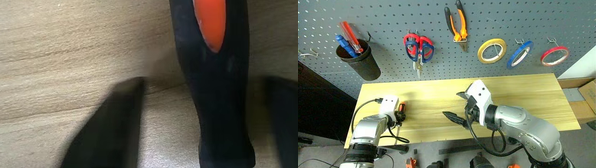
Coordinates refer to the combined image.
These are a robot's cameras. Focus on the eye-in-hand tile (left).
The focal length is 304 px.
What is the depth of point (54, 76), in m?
0.12
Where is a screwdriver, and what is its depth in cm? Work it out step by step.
Location: (210, 29)
Opposite edges: (179, 63), (248, 55)
Span in pixels = sqrt((248 - 179)**2 + (63 - 55)**2) = 69 px
Actual span ~ 2.2 cm
Distance from the camera = focal length * actual span / span in pixels = 304 * 2.2 / 69 = 9.7 cm
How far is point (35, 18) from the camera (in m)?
0.12
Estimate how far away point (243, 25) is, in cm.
9.5
